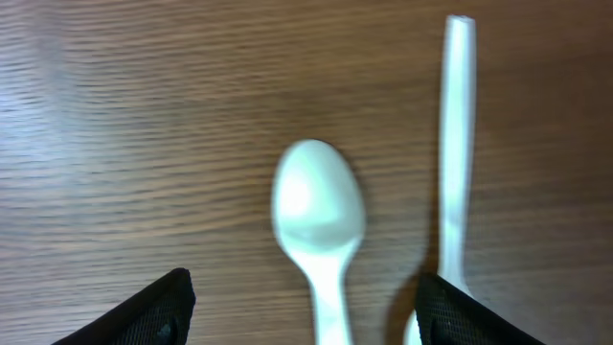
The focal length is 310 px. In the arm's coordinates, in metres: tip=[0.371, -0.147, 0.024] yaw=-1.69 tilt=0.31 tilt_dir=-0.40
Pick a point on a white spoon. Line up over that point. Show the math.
White spoon: at (318, 206)
Spot straight below the gripper: (297, 246)
Gap right in the image ~ 0.008 m
Gap up in the image ~ 0.017 m
Image right, in the arm's axes = (cos(yaw), sin(yaw)) = (cos(-1.69), sin(-1.69)) = (-0.119, -0.993)
Image up, in the arm's axes = (-sin(yaw), cos(yaw)) = (0.993, -0.119)
Move = gap right * image right + gap up * image up = 0.008 * (-0.119, -0.993) + 0.017 * (0.993, -0.119) = (0.016, -0.010) m
New position = tip + move = (0.371, -0.147) + (0.016, -0.010) = (0.387, -0.157) m
Length of the move = sqrt(0.016**2 + (-0.010)**2) = 0.019 m
Lined up before moving (within 0.02 m)? 0.019 < 0.02, so yes
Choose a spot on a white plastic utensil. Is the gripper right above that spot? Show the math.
White plastic utensil: at (458, 56)
Spot straight below the gripper: (297, 246)
Gap right in the image ~ 0.063 m
Gap up in the image ~ 0.076 m
Image right, in the arm's axes = (cos(yaw), sin(yaw)) = (cos(-1.69), sin(-1.69)) = (-0.119, -0.993)
Image up, in the arm's axes = (-sin(yaw), cos(yaw)) = (0.993, -0.119)
Move = gap right * image right + gap up * image up = 0.063 * (-0.119, -0.993) + 0.076 * (0.993, -0.119) = (0.068, -0.072) m
New position = tip + move = (0.371, -0.147) + (0.068, -0.072) = (0.439, -0.219) m
Length of the move = sqrt(0.068**2 + (-0.072)**2) = 0.099 m
Lined up (within 0.02 m)? 0.099 >= 0.02, so no
